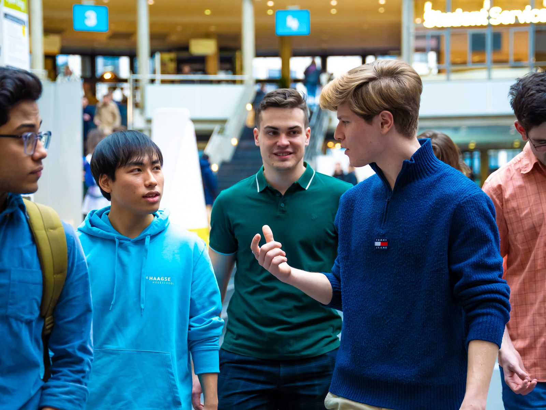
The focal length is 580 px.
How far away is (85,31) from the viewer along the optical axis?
89.6ft

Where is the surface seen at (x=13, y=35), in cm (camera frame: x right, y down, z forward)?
(-201, -131, 448)

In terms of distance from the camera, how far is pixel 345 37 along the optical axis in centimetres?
2942

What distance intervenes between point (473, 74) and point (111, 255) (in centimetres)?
2156

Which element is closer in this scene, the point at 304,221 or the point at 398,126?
the point at 398,126

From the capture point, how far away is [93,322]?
226 centimetres

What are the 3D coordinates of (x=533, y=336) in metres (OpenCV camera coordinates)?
(1.09, 0.55, 2.43)

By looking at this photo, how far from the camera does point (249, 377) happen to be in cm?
274

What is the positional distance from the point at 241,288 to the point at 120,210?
2.58 ft

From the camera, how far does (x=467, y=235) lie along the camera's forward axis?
1.74 meters

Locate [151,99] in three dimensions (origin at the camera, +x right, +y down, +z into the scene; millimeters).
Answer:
(-4597, -3991, 21875)

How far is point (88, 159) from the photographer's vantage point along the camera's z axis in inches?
284

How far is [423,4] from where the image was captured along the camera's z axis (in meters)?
23.2

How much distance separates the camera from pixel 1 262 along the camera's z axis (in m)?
1.56

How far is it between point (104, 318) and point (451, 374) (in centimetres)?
130

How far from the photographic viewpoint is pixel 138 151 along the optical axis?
7.92 ft

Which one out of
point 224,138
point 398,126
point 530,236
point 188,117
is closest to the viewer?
point 398,126

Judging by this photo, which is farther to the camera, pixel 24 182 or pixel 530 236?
pixel 530 236

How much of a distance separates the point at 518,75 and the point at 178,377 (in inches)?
849

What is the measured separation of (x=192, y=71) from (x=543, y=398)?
93.3 feet

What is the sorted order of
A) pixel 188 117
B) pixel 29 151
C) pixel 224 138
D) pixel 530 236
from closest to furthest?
pixel 29 151
pixel 530 236
pixel 188 117
pixel 224 138

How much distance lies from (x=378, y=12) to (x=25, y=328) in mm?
25836

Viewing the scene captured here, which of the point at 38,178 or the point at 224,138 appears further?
the point at 224,138
